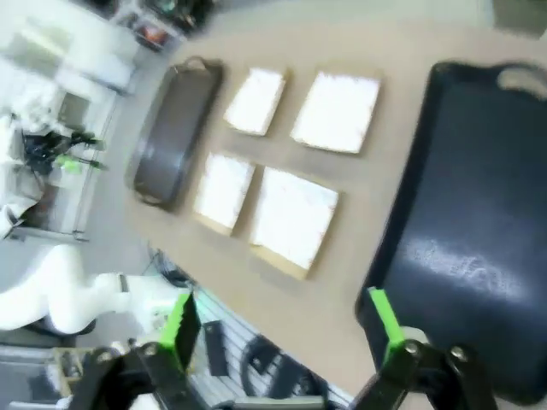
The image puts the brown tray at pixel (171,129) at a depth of 808 mm.
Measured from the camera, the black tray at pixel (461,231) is 334 mm away.
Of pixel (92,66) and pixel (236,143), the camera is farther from pixel (92,66).
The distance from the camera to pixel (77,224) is 3511 mm.
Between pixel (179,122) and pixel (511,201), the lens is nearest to pixel (511,201).
